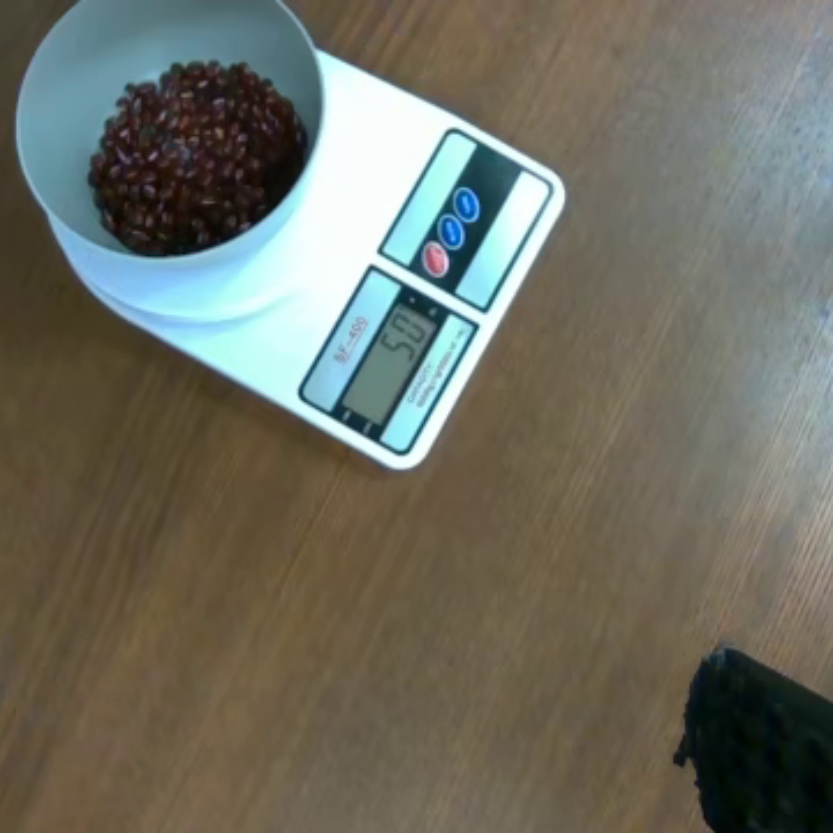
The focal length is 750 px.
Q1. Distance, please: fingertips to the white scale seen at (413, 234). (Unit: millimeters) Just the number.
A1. 270

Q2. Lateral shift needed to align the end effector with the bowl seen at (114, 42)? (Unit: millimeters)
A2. left by 98

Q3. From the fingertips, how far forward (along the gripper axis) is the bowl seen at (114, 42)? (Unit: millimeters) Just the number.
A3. 277

